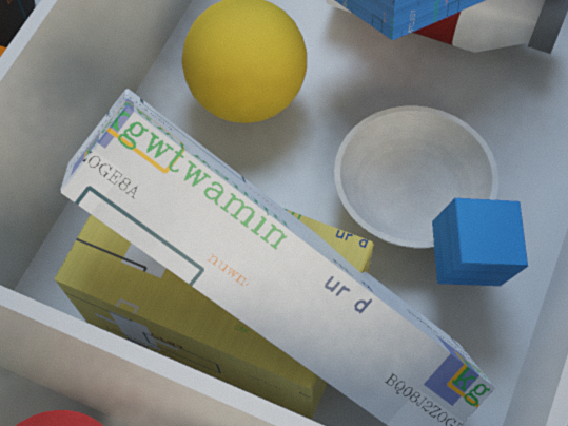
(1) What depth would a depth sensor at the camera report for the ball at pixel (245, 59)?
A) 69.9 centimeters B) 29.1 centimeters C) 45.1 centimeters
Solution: C
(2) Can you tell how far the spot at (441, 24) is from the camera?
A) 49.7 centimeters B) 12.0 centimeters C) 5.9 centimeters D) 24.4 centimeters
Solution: A
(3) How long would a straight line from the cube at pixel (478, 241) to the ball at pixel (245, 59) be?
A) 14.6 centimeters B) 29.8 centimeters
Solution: A
